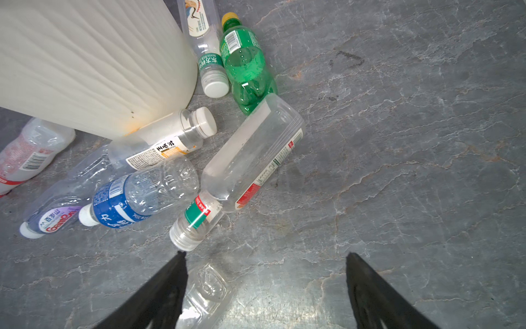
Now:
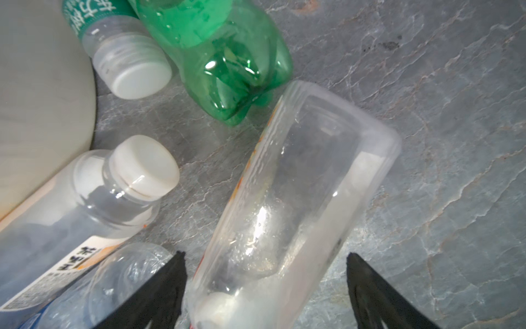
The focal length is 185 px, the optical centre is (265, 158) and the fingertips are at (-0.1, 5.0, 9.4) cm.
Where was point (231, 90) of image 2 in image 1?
[248, 94]
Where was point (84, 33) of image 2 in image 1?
[202, 68]
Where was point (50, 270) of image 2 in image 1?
[154, 147]
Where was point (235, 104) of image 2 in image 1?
[249, 100]
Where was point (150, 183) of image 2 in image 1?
[207, 126]
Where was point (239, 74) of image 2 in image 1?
[253, 90]
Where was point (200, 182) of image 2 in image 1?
[223, 142]
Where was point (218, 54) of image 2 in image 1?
[247, 82]
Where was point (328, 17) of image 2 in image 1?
[304, 82]
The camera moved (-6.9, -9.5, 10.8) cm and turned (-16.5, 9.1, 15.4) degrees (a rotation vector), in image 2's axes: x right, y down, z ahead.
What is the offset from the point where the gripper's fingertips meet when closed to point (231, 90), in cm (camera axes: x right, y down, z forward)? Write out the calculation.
Match in image 1: (248, 94)
Lens distortion: small, but non-square pixels can throw off triangulation
Depth ~ 9.5 cm
Right of the camera ~ -1.8 cm
Down from the camera ~ -3.3 cm
From the fingertips = (right, down, depth) - fingertips = (-1.8, -3.3, 9.5) - (-0.1, 5.0, 9.4) = (-1.7, -8.3, 0.1) cm
Would closing now pinch that exact spot? no
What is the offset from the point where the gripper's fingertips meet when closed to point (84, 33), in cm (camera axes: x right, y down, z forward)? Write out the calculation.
Match in image 1: (202, 68)
Lens distortion: small, but non-square pixels can throw off triangulation
Depth ~ 10.5 cm
Right of the camera ~ -10.4 cm
Down from the camera ~ -6.6 cm
From the fingertips = (right, down, depth) - fingertips = (-10.4, -6.6, 10.5) - (-0.1, 5.0, 9.4) = (-10.3, -11.6, 1.1) cm
Would closing now pinch that exact spot? no
